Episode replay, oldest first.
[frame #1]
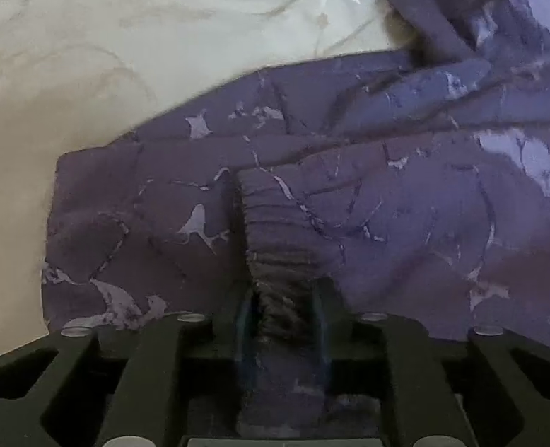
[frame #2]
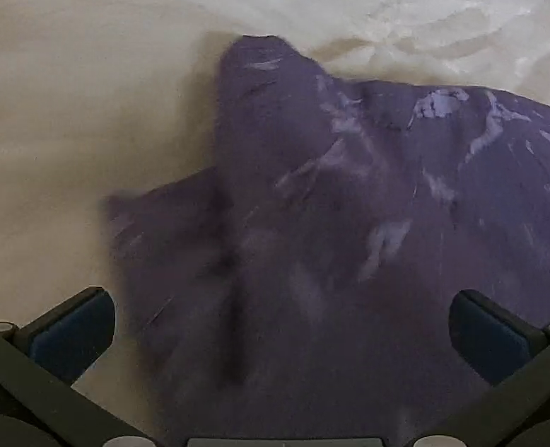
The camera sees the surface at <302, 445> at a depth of 6.7 cm.
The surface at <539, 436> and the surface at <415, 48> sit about 36.0 cm from each other.
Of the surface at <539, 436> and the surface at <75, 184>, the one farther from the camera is the surface at <75, 184>.
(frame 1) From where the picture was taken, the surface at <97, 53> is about 24.6 cm away.
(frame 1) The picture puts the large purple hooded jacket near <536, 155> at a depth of 18.3 cm.
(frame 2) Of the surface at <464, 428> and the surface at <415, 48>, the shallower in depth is the surface at <464, 428>.
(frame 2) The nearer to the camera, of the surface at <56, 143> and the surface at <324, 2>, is the surface at <56, 143>.
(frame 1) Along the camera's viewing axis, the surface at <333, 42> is 25.6 cm out.
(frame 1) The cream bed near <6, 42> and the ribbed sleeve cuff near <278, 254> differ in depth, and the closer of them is the ribbed sleeve cuff.
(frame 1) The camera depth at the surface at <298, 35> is 25.5 cm.
